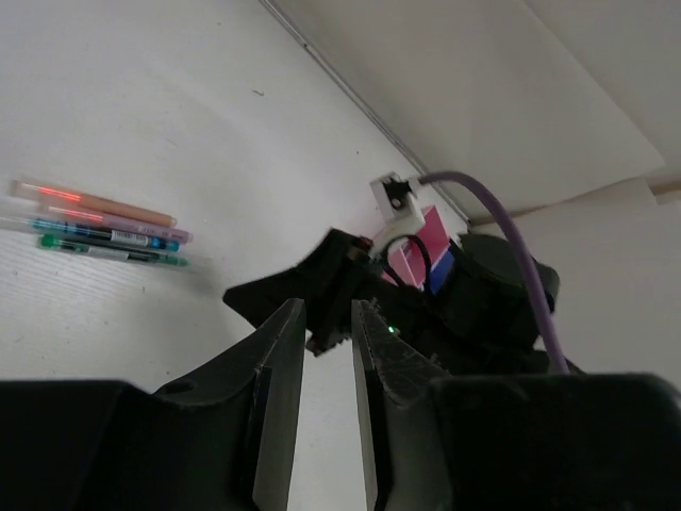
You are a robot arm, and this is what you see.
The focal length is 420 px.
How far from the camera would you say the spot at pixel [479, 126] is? 75.8 centimeters
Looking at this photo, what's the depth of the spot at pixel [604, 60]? 60.7 centimeters
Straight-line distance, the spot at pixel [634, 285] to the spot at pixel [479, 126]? 43.2 centimeters
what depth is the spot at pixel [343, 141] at 63.4 centimeters
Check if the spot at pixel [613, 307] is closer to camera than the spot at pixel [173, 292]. no
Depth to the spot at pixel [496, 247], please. 27.3 centimeters
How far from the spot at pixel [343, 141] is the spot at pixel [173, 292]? 37.0 centimeters
